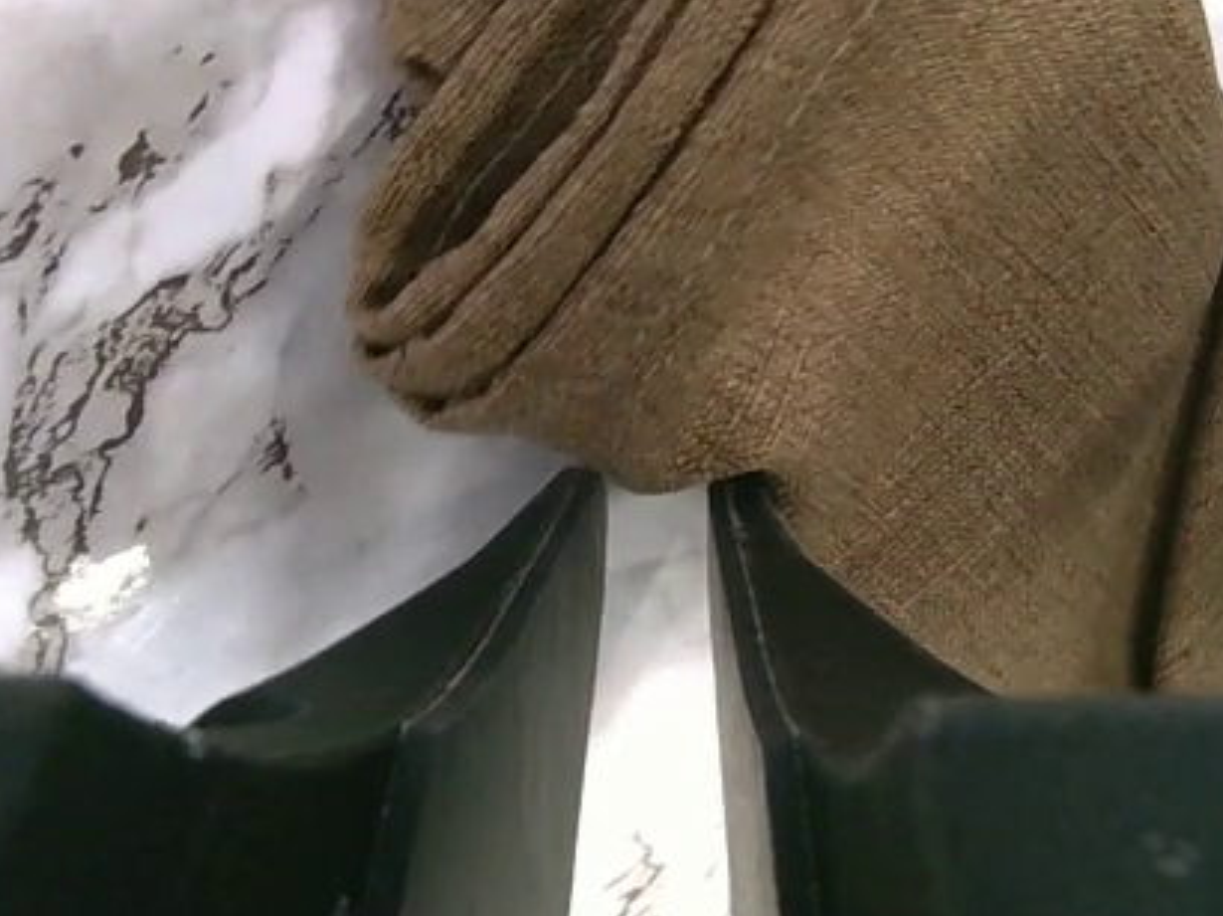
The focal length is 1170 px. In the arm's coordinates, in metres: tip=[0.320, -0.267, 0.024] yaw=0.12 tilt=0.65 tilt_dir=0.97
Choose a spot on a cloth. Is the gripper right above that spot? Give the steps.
Cloth: at (821, 165)
Spot straight below the gripper: (622, 472)
Gap right in the picture ≈ 0.015 m
Gap up in the picture ≈ 0.043 m
Picture right, in the arm's axes = (cos(yaw), sin(yaw)) = (cos(0.12), sin(0.12)) = (0.993, 0.120)
Picture up, in the arm's axes = (-sin(yaw), cos(yaw)) = (-0.120, 0.993)
Move = gap right × picture right + gap up × picture up = 0.015 × (0.993, 0.120) + 0.043 × (-0.120, 0.993) = (0.010, 0.044) m
New position = tip + move = (0.320, -0.267) + (0.010, 0.044) = (0.330, -0.223) m
Distance to move = √(0.010² + 0.044²) = 0.045 m
Lined up (within 0.02 m)? 0.045 ≥ 0.02, so no
